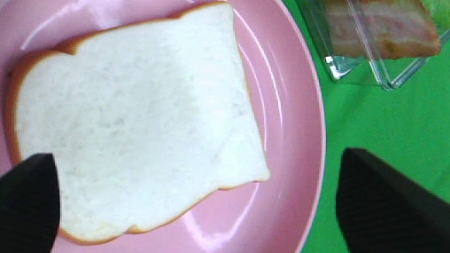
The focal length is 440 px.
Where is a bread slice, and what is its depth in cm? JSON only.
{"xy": [141, 112], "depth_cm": 21.9}
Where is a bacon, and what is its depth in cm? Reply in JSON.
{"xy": [400, 26], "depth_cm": 25.8}
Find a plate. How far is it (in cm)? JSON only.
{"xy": [233, 248], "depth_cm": 26.2}
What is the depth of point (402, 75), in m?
0.30
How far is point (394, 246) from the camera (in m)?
0.09
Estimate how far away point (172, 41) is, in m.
0.23
